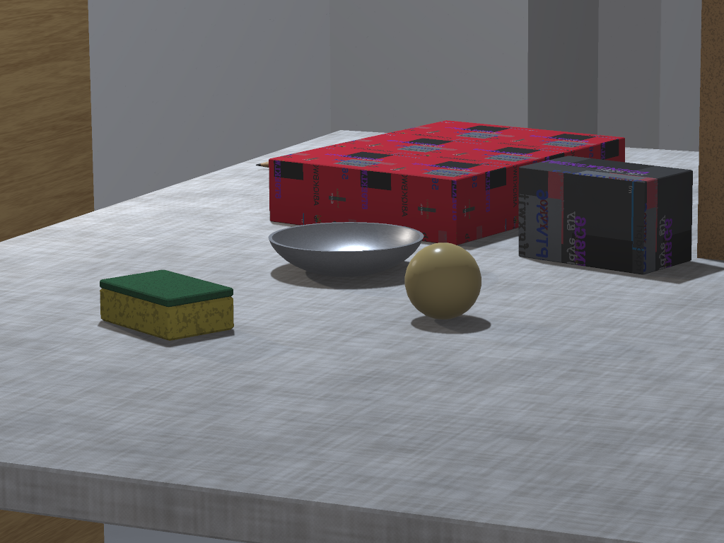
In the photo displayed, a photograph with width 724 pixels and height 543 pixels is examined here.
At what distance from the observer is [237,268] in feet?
6.890

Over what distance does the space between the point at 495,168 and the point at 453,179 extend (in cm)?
6.5

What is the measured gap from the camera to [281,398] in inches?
66.39

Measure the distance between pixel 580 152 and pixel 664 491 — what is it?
89.0cm

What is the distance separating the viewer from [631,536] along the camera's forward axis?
1.389m

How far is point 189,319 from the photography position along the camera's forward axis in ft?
6.086

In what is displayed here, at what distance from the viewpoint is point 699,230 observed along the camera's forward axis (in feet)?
6.954

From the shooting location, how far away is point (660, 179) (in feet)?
6.762

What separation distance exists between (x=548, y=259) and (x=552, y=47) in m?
3.005

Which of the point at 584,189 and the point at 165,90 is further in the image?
the point at 165,90

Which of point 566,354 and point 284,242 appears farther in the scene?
point 284,242

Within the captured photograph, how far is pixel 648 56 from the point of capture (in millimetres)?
6396

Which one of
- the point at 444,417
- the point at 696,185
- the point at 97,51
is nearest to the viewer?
the point at 444,417

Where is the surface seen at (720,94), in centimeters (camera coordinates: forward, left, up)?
(208.9, -29.1, 14.3)

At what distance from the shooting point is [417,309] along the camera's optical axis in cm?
190.3

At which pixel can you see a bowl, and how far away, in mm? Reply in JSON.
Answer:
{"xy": [346, 237], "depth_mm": 2139}

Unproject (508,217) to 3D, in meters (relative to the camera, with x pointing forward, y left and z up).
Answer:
(2.246, -0.128, 0.047)

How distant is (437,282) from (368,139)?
53.2 cm
